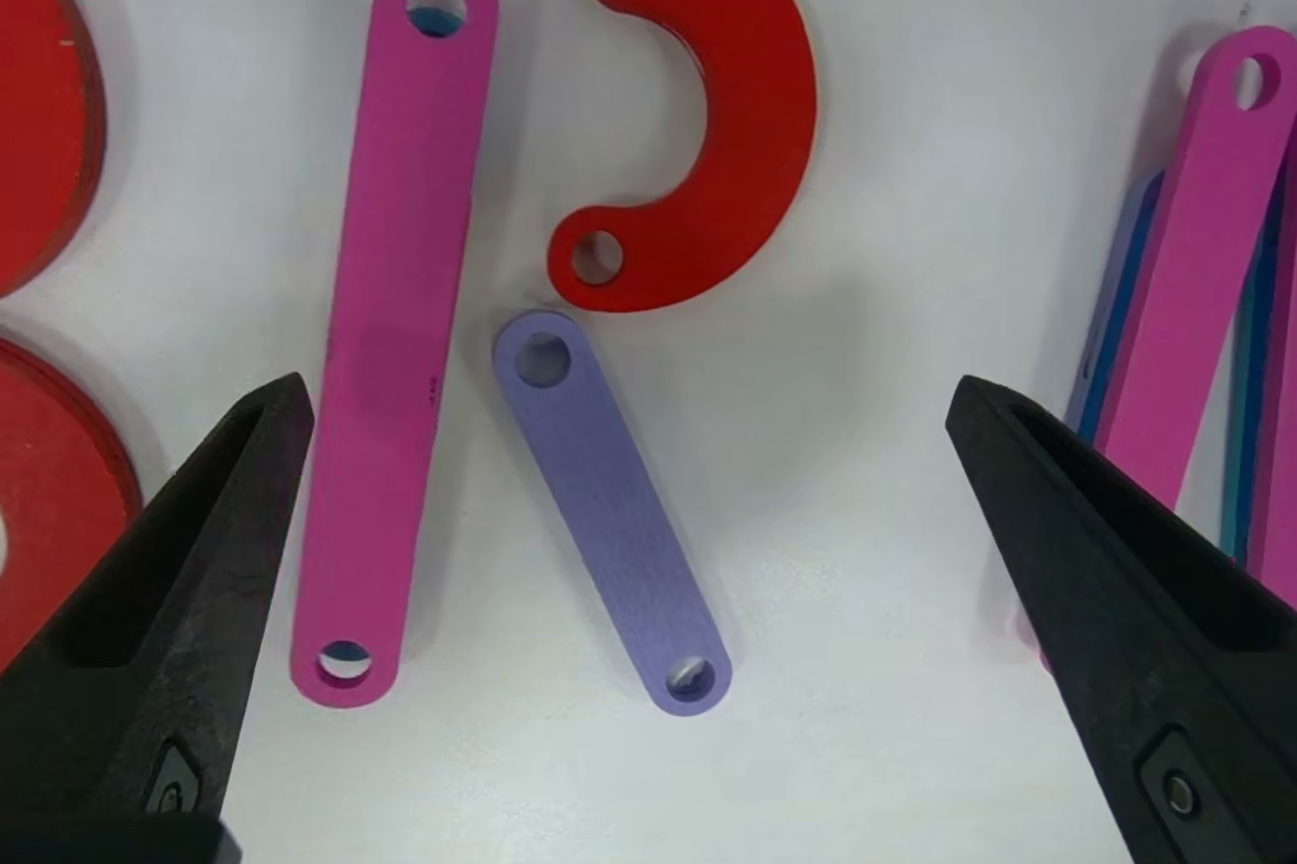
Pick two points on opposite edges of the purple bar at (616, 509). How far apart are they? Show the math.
Actual size ≈ 1.8 cm
Edges: (570, 532), (655, 492)
Size in the image = sqrt((655 - 570)^2 + (532 - 492)^2) = 94 px
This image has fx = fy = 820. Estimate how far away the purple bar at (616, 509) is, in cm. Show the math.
Distance = focal length * actual size / size in the image = 820 * 1.8 / 94 = 15.7 cm
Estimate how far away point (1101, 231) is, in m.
0.161
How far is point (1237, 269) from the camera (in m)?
0.154
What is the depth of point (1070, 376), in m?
0.167
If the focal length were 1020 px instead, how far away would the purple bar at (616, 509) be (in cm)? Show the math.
Distance = focal length * actual size / size in the image = 1020 * 1.8 / 94 = 19.5 cm
